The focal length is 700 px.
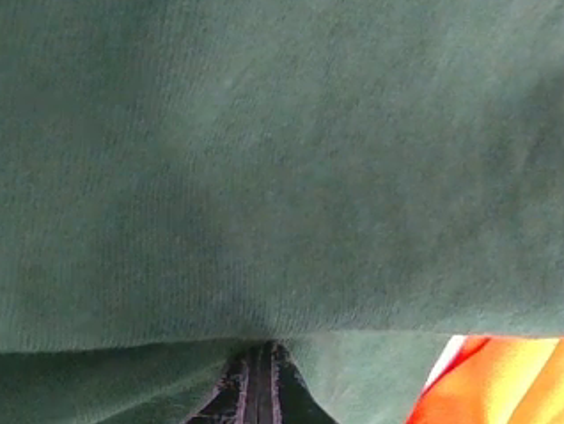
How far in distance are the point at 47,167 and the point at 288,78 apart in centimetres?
4.1

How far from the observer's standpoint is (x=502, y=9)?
0.13 m

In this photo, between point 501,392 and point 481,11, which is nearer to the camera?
point 481,11

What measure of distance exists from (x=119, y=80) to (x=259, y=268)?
44 mm

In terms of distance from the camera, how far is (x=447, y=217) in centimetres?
14.8

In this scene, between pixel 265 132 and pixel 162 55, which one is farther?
pixel 265 132

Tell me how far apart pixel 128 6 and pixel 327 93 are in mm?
41

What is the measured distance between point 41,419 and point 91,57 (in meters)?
0.06

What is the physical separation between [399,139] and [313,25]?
3.5cm

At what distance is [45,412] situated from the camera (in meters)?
0.11

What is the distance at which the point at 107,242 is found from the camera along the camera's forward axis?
106mm

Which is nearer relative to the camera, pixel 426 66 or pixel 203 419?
pixel 203 419

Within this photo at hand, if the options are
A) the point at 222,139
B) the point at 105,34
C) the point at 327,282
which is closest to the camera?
the point at 105,34

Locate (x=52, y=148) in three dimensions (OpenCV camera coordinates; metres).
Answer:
(-0.031, -0.009, 0.094)

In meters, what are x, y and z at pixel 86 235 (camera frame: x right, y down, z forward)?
(-0.029, 0.004, 0.104)

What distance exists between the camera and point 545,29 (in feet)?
0.46

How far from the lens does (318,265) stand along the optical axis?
0.13 metres

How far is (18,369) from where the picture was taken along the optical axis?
0.11 metres

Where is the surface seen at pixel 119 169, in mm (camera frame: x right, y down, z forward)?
(-24, -6, 102)

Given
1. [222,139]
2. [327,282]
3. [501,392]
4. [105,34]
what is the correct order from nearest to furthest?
1. [105,34]
2. [222,139]
3. [327,282]
4. [501,392]

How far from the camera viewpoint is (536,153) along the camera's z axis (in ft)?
0.51

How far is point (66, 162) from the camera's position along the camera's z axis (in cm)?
9.7
